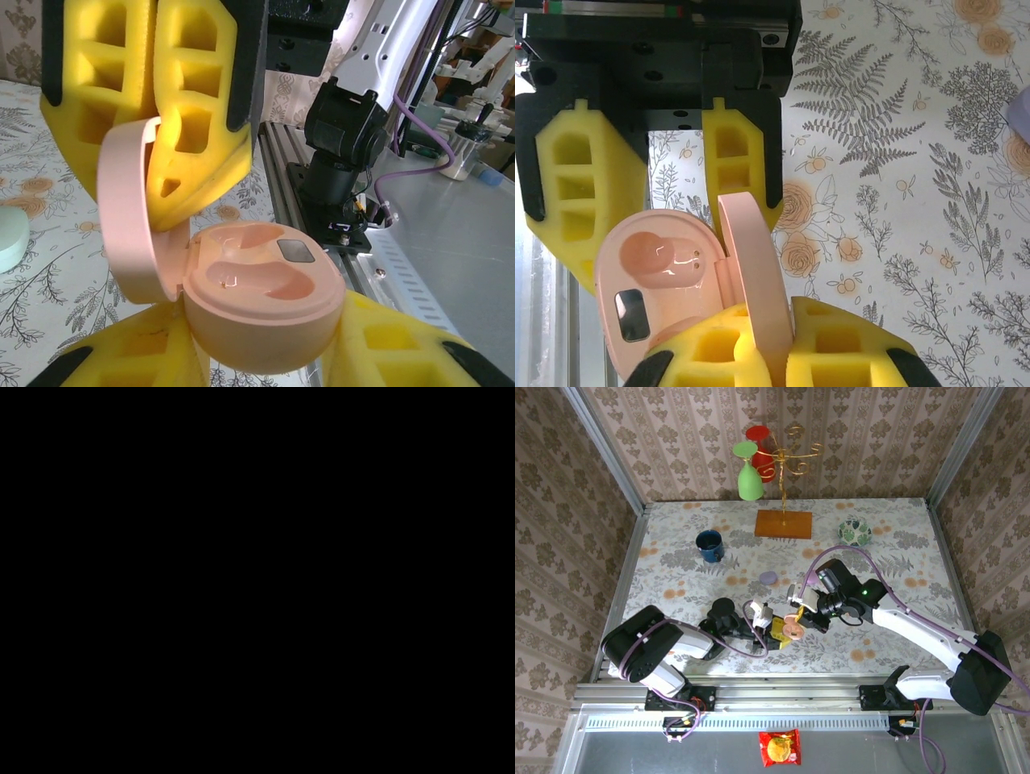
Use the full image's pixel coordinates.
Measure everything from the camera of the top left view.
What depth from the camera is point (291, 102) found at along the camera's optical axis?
671mm

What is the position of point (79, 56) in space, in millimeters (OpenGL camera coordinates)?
(-44, 34, -76)

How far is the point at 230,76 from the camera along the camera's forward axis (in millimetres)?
76

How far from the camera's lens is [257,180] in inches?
17.50

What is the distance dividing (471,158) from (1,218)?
0.719m

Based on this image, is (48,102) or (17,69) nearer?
(48,102)

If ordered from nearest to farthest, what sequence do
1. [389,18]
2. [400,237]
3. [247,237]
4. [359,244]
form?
1. [247,237]
2. [389,18]
3. [359,244]
4. [400,237]

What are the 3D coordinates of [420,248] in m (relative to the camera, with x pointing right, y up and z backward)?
(0.203, -0.068, -0.395)

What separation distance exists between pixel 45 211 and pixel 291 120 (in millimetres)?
515

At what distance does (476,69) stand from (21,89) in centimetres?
124.3

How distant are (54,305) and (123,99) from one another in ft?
0.680

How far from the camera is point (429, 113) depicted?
780mm

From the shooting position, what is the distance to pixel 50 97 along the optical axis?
7.7 cm

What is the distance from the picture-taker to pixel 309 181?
15.83 inches

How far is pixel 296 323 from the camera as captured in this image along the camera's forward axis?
0.200 feet

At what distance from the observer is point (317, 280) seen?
2.82 inches

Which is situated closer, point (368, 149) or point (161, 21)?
point (161, 21)
